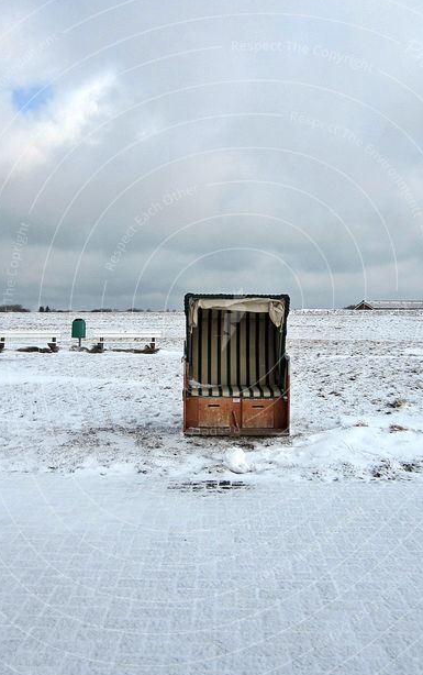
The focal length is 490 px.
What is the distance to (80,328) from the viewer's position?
24.6 metres

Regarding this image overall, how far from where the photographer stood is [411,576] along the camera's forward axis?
403 centimetres

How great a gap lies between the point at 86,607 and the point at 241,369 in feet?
22.4

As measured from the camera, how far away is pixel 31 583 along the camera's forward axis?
4030 mm

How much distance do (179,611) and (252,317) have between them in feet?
23.9

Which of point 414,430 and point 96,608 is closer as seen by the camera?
point 96,608

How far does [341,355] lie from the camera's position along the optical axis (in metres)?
20.8

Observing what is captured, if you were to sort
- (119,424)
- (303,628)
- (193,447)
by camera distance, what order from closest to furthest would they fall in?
(303,628) < (193,447) < (119,424)

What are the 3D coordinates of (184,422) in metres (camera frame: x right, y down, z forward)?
(-0.49, 1.53, 8.80)

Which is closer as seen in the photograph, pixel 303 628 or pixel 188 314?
pixel 303 628

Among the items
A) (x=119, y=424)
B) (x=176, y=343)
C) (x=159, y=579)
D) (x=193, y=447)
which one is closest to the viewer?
(x=159, y=579)

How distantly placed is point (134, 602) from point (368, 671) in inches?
68.2

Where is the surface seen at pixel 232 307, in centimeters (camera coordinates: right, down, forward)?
(39, -55, 913)

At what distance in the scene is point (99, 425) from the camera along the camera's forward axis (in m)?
9.72

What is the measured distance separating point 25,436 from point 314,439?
5089 mm

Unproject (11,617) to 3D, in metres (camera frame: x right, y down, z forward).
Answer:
(-1.44, 2.02, 3.56)

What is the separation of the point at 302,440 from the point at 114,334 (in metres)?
16.2

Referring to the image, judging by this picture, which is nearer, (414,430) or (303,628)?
(303,628)

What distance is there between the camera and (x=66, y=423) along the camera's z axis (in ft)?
32.3

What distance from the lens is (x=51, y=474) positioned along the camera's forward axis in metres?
6.98

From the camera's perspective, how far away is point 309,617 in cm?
349

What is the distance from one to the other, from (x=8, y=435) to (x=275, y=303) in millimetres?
5364

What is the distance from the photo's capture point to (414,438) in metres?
8.27
